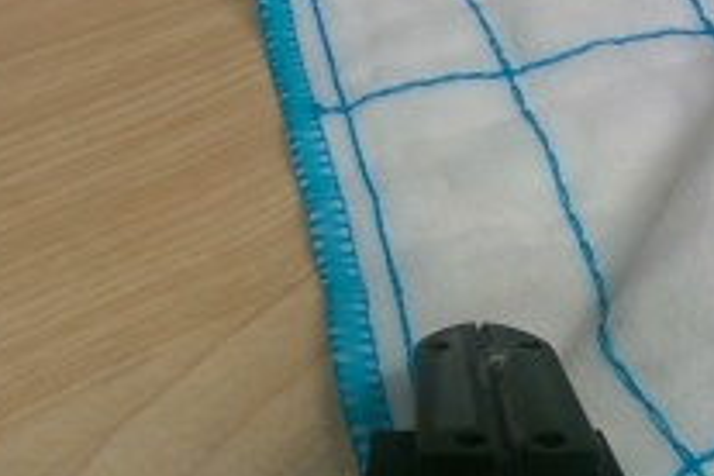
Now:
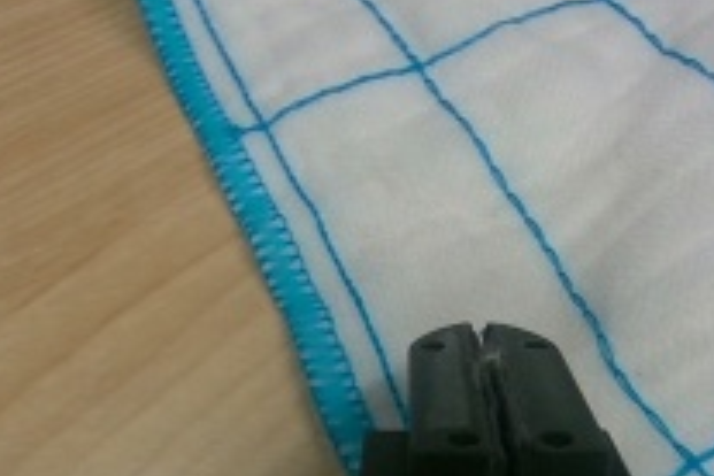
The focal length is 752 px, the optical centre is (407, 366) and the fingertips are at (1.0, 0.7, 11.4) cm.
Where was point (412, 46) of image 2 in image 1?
[506, 52]
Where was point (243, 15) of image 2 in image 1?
out of view
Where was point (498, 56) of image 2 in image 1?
[590, 75]
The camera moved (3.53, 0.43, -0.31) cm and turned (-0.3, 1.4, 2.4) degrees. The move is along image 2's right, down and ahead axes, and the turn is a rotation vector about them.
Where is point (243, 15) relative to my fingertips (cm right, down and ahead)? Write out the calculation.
Match in image 1: out of view, so can't triangulate
Depth by eye ≈ 16.1 cm
Right of the camera = (x - centre x) * depth / focal length = (243 - 407) * 16.1 / 752 = -3.5 cm
Down from the camera = (y - centre y) * depth / focal length = (15 - 366) * 16.1 / 752 = -7.5 cm
From the fingertips = (right, down, depth) - fingertips = (-3.5, -7.5, 16.1) - (1.0, 0.7, 11.4) = (-4.5, -8.2, 4.7) cm
If I closed now, would that point be between the fingertips? no
